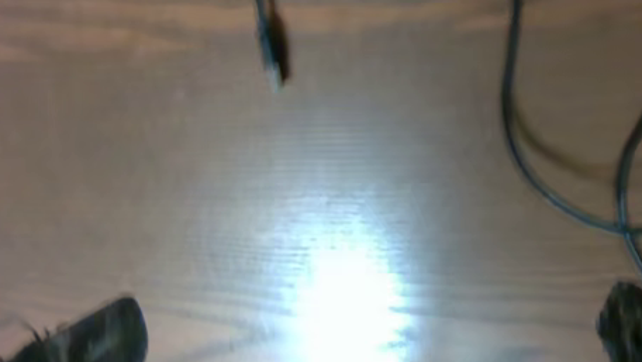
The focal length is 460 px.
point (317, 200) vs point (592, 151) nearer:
Point (592, 151).
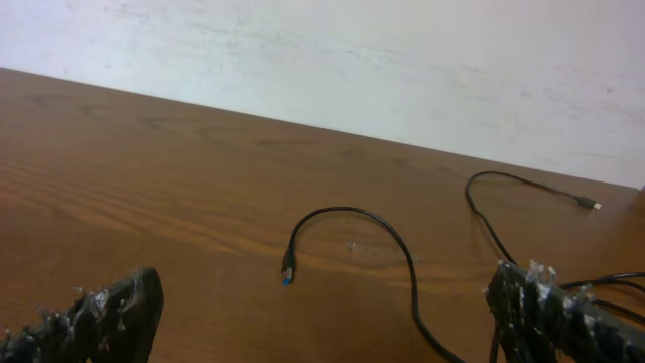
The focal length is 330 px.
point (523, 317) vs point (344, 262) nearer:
Point (523, 317).
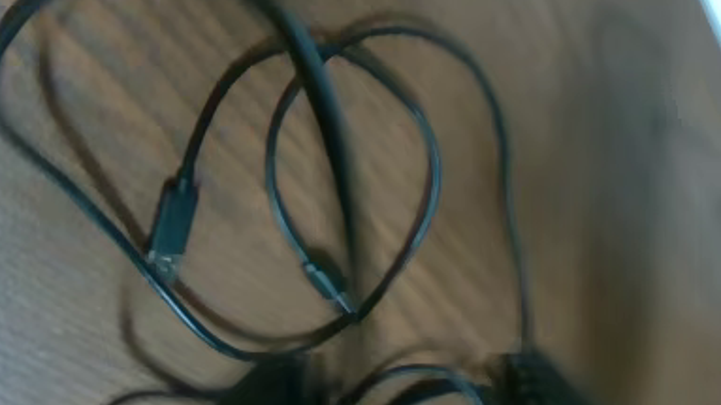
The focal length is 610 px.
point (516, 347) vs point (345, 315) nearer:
Point (345, 315).
